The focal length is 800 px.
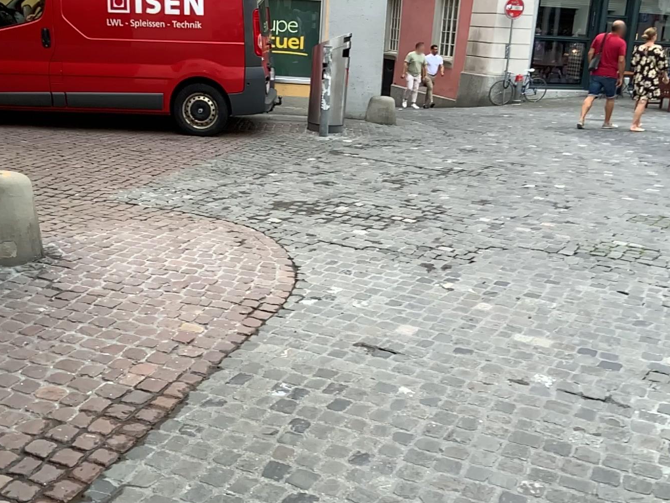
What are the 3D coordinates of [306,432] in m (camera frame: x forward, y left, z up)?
(2.93, 0.10, -0.66)

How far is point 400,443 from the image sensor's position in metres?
2.86

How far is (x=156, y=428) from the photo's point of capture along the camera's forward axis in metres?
2.94

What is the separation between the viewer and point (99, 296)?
13.5 feet

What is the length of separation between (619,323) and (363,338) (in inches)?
52.5

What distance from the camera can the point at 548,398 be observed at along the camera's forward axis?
3.22 metres

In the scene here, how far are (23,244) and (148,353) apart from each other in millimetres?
1384

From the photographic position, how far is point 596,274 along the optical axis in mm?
4858

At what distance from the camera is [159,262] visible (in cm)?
468

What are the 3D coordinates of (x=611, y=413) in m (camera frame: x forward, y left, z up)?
(3.11, -1.07, -0.63)

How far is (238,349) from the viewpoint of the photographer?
144 inches

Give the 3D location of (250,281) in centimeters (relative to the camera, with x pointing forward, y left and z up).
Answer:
(454, 48, -17)

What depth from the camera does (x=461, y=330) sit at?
3.93 m

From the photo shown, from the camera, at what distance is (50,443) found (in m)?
2.78
